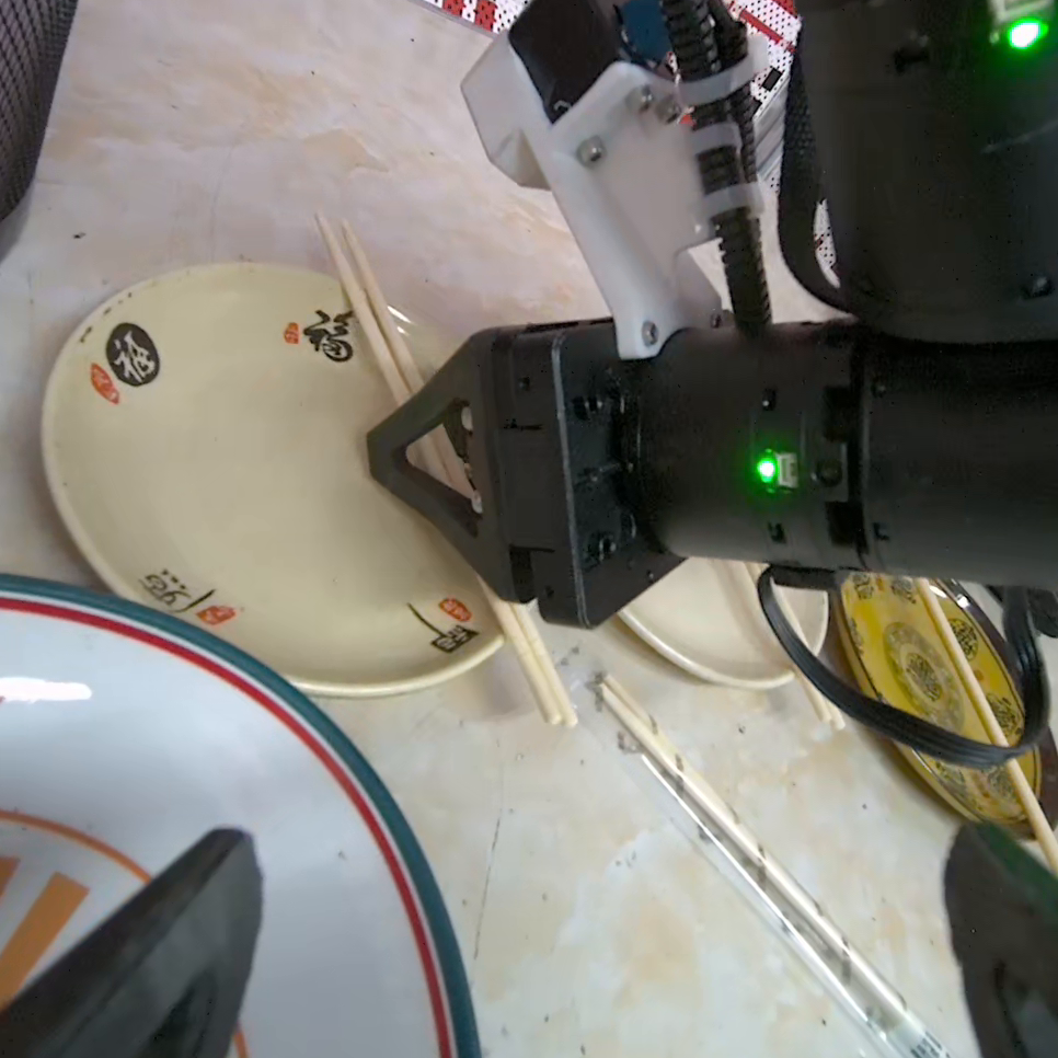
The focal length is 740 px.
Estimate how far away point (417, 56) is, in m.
0.47
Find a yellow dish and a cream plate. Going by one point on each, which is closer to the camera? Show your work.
Yellow dish: pixel (897, 657), depth ~ 36.7 cm
Cream plate: pixel (218, 397), depth ~ 23.0 cm
Comparison: 23.0 < 36.7
Closer: cream plate
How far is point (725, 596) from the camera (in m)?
0.32
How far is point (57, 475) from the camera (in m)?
0.17
